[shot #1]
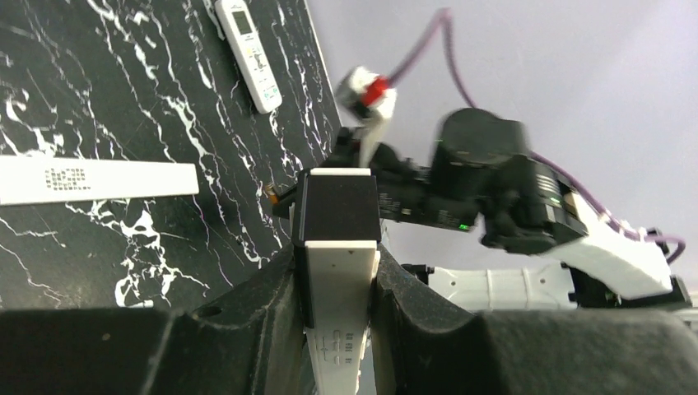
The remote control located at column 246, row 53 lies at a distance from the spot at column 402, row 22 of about 380 millimetres.
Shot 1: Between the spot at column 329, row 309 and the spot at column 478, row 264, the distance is 804 millimetres.
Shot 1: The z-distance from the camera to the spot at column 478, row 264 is 840 millimetres.
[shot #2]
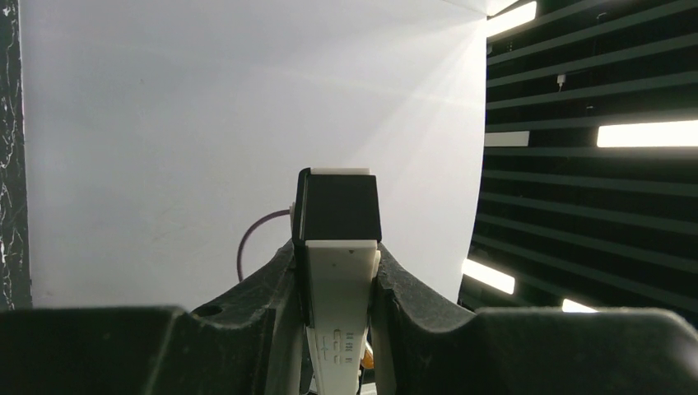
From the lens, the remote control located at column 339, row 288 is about 104 millimetres away.
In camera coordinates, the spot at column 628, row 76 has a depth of 1725 millimetres.
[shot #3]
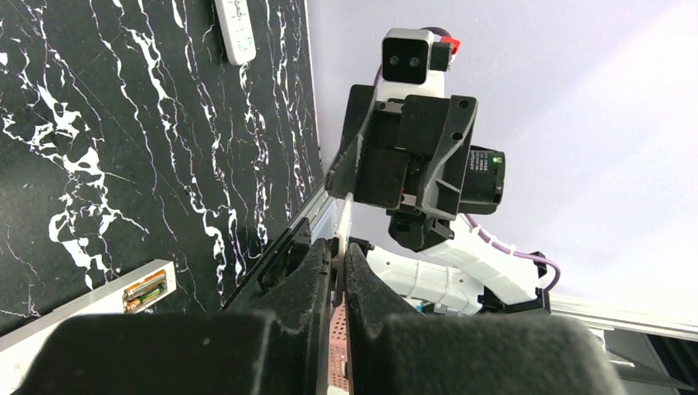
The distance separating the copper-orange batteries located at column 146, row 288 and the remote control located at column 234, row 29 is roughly 296 millimetres.
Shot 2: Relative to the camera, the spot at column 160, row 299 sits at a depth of 715 millimetres.
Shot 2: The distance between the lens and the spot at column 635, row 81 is 1652 millimetres.
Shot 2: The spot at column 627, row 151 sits 1719 millimetres from the camera.
